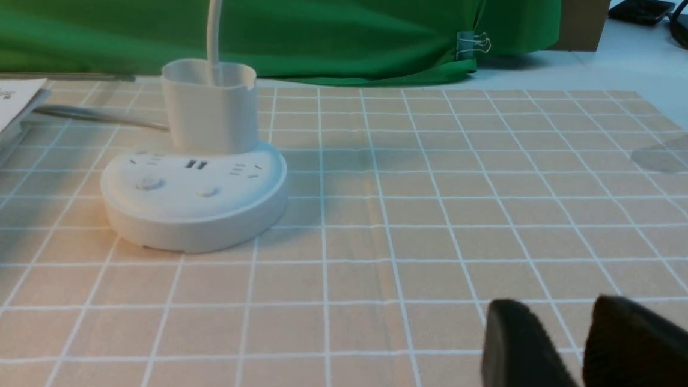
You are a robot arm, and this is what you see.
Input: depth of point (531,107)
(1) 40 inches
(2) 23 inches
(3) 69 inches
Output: 2
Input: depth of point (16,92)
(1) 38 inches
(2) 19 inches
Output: 2
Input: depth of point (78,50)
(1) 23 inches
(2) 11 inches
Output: 1
